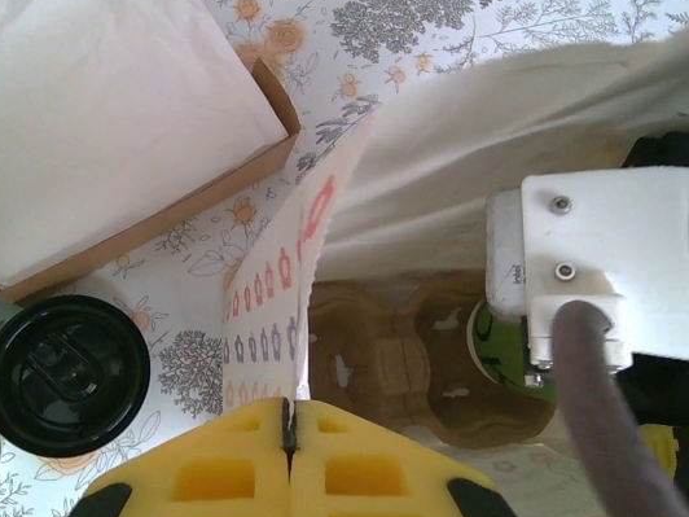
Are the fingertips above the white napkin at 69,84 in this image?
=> No.
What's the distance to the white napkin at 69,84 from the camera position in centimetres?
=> Approximately 32.1 cm.
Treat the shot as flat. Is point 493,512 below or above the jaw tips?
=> Below.
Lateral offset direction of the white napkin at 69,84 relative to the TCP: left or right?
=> Left!
